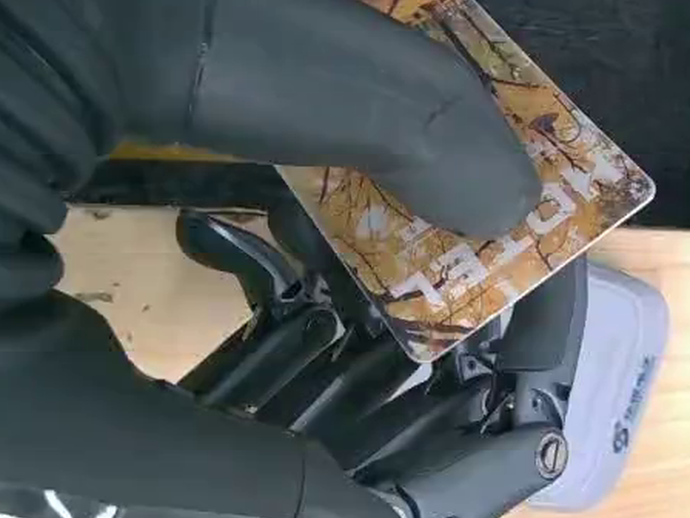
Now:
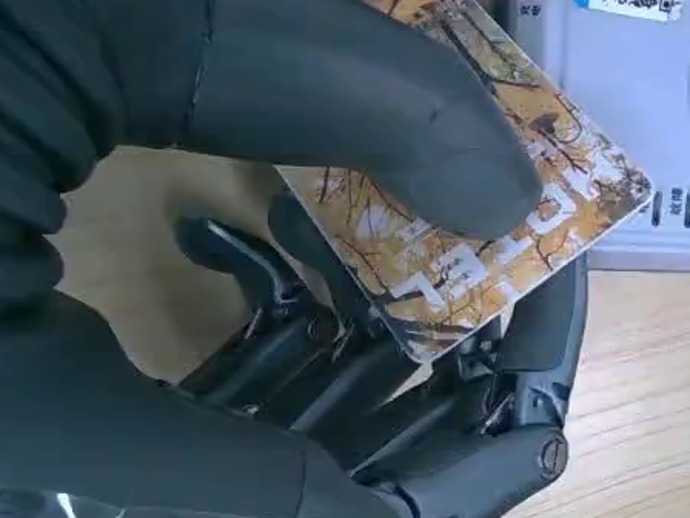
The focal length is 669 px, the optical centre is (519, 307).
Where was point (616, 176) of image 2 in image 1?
moved
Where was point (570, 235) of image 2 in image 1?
moved
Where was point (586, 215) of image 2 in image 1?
moved
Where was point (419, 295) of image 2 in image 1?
moved
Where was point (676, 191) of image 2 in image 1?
hidden
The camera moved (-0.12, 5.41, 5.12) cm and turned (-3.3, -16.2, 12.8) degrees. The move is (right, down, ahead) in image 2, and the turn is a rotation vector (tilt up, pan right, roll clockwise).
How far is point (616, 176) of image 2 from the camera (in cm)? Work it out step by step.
In image 1: it moved, so can't triangulate
Depth by eye ≈ 12.3 cm
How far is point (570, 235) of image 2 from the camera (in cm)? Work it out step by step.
In image 1: it moved, so can't triangulate
Depth by eye ≈ 11.9 cm
